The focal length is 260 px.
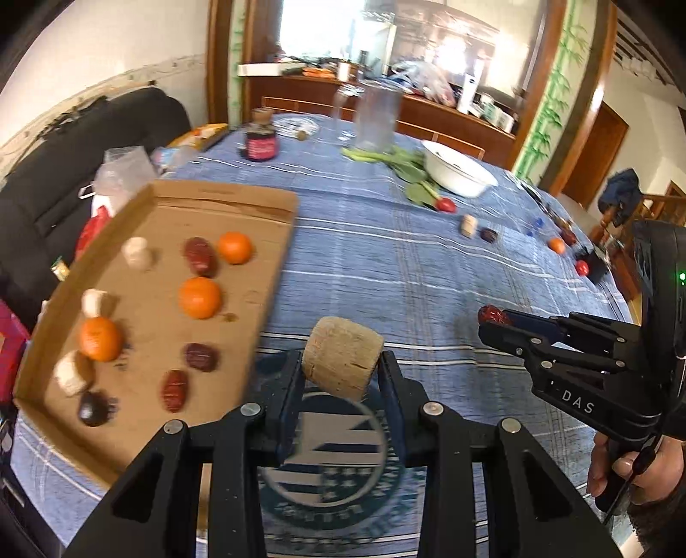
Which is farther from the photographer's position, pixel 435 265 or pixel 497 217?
pixel 497 217

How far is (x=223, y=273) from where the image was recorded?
0.744 ft

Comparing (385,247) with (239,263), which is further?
(385,247)

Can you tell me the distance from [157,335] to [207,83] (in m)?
1.453

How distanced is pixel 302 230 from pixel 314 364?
0.699 feet

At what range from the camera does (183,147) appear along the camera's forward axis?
73.5 cm

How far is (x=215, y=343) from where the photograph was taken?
0.603 feet

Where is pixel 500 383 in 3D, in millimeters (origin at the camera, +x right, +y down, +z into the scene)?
(145, 86, 198)

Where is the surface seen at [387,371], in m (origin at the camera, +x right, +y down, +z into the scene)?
(0.018, 0.032, 0.098)

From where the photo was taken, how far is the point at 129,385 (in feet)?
0.464

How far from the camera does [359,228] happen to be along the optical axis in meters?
0.303

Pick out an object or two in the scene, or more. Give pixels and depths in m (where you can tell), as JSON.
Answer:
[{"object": "dark fruit", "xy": [92, 408]}, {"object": "beige cork-like cylinder", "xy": [342, 356], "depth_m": 0.099}, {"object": "cardboard tray", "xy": [223, 202], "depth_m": 0.274}]

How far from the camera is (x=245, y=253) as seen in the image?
0.229 m

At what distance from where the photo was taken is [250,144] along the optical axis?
36.5 centimetres

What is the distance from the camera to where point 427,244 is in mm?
303

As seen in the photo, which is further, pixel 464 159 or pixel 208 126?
pixel 208 126

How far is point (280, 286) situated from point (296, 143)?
360 mm

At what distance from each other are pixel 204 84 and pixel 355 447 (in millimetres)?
1617
